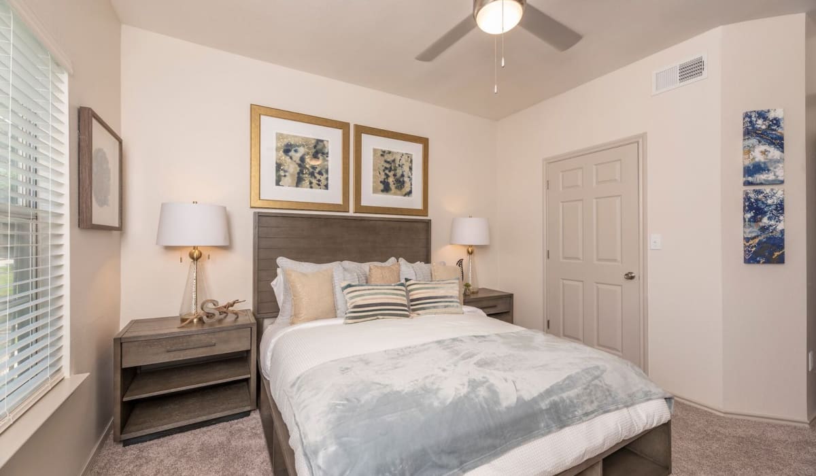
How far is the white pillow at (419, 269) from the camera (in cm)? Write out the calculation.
Edge pixels: (398, 258), (435, 279)
Actual size ≈ 36.0 cm
Apparent size = sqrt((435 - 398)^2 + (279 - 258)^2) = 43 px
Focal length ≈ 350 px
Depth = focal length * actual size / apparent size = 350 * 36.0 / 43 = 293.0 cm
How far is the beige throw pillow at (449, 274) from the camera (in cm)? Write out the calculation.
Edge pixels: (431, 263), (463, 304)
Actual size ≈ 44.6 cm
Apparent size = sqrt((463 - 431)^2 + (304 - 263)^2) = 52 px
Depth = focal length * actual size / apparent size = 350 * 44.6 / 52 = 300.2 cm
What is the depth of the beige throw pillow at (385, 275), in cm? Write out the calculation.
Edge pixels: (367, 275), (400, 273)
Actual size ≈ 26.0 cm
Apparent size = sqrt((400 - 367)^2 + (275 - 273)^2) = 33 px
Depth = focal length * actual size / apparent size = 350 * 26.0 / 33 = 275.8 cm
